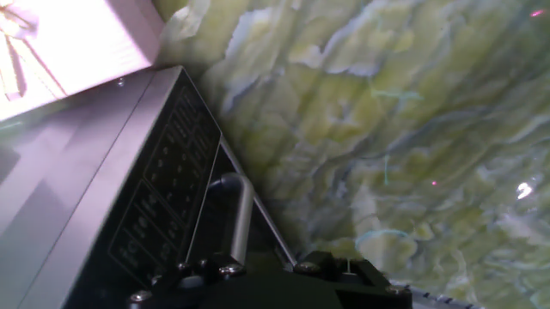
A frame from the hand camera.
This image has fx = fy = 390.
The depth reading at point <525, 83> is 13.7 inches.
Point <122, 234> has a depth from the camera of 8.4 inches.
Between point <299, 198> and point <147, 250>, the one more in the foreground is point <147, 250>.
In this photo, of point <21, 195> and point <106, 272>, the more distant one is point <21, 195>.
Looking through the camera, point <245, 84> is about 14.5 inches away.
